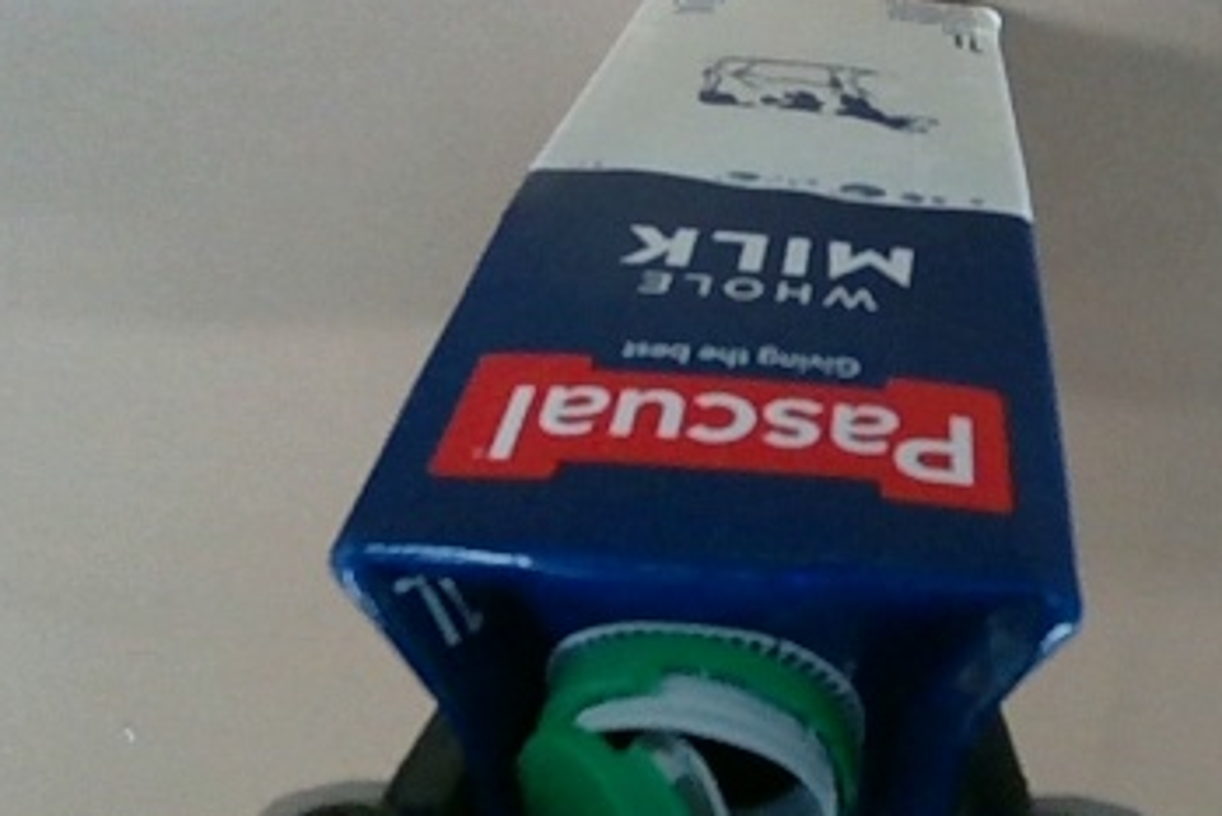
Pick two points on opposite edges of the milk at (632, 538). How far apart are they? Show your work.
True size ≈ 6.7 cm
Edges: (342, 573), (1065, 486)
Size in pixels = √((1065 - 342)² + (573 - 486)²) = 728 px
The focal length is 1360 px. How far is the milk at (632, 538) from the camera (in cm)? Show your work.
Depth = focal length · true size / size in pixels = 1360 · 6.7 / 728 = 12.5 cm
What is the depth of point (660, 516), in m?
0.12
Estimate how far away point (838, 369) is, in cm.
14.6
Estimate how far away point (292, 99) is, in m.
0.31
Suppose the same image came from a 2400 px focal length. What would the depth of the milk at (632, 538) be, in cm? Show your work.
Depth = focal length · true size / size in pixels = 2400 · 6.7 / 728 = 22.1 cm
